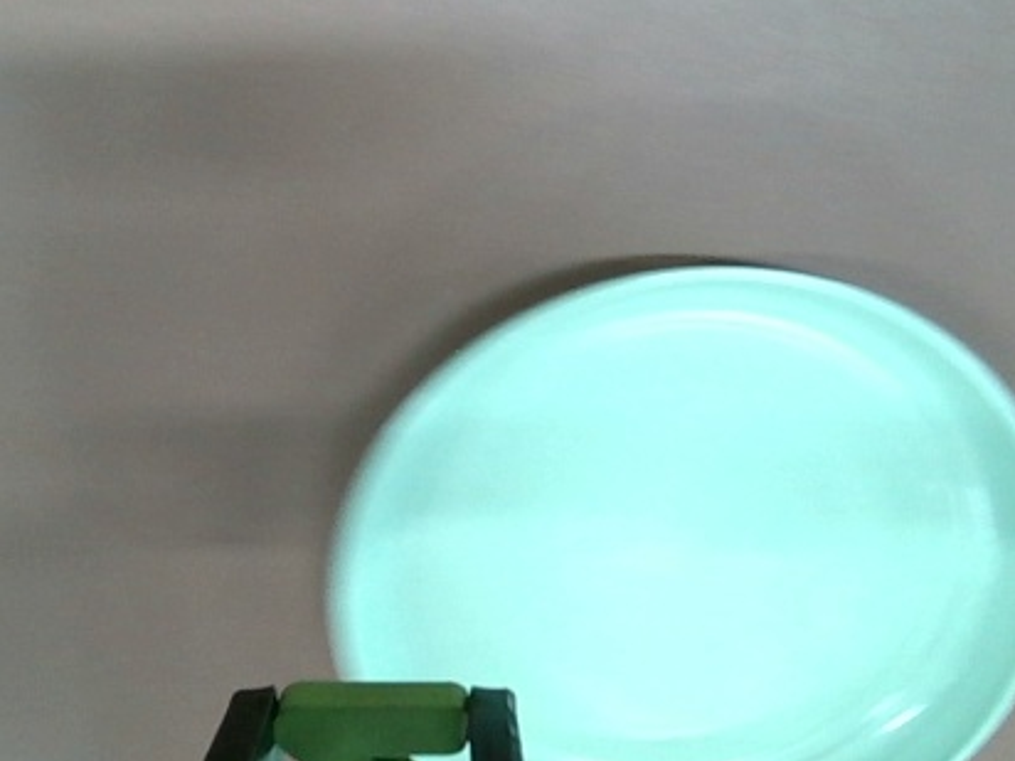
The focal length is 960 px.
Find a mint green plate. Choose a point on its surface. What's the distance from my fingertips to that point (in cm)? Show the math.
Where the fingertips would meet: pixel (371, 740), depth ≈ 16.4 cm
Mint green plate: pixel (732, 513), depth ≈ 27.3 cm
Forward = object depth - fingertip depth = 27.3 - 16.4 = 10.9 cm
Right of the fingertips ≈ 9.6 cm
Down from the fingertips ≈ -2.5 cm
Total distance = sqrt(forward^2 + right^2 + down^2) = sqrt(10.9^2 + 9.6^2 + (-2.5)^2) = 14.7 cm
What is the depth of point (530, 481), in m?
0.27
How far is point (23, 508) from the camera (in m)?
0.29
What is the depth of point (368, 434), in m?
0.27
